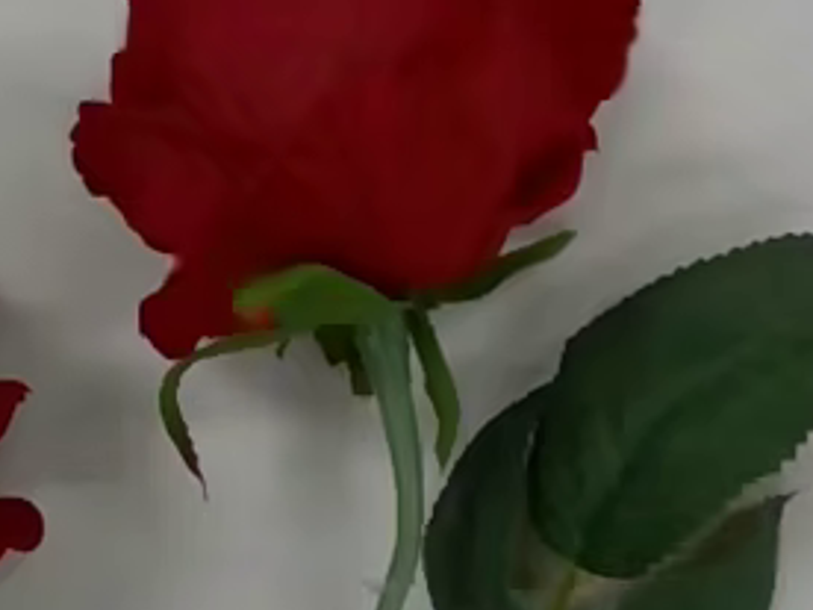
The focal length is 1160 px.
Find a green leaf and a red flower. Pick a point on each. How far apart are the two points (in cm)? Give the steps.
Green leaf: at (646, 425), depth ≈ 18.8 cm
Red flower: at (396, 78), depth ≈ 15.2 cm
Offset in the image plane ≈ 6.1 cm
Depth offset = 18.8 − 15.2 = 3.6 cm
Distance = √(offset in the image plane² + depth offset²) = √(6.1² + 3.6²) = 7.1 cm
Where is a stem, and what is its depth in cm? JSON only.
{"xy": [387, 355], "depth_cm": 18.2}
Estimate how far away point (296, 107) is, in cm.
15.0
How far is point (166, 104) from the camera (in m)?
0.154
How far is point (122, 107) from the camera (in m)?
0.159
